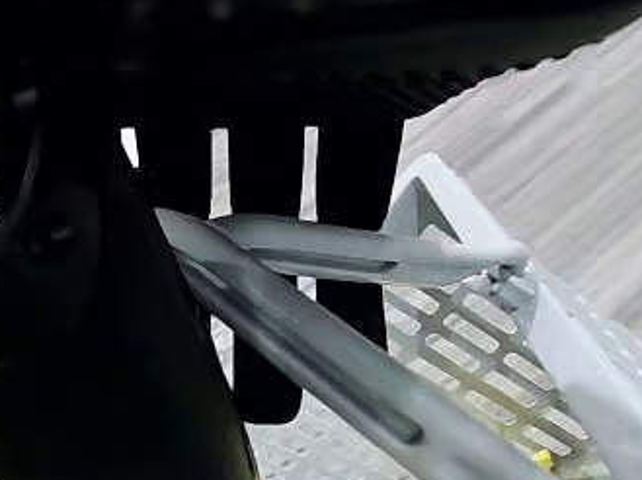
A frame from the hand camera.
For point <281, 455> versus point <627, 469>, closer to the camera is point <627, 469>.
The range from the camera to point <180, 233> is 8.7 cm.
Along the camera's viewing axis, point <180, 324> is 6.0 cm out.
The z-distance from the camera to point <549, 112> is 137.5 cm.
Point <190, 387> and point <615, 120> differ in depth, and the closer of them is point <190, 387>.
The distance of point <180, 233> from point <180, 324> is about 3.0 cm.
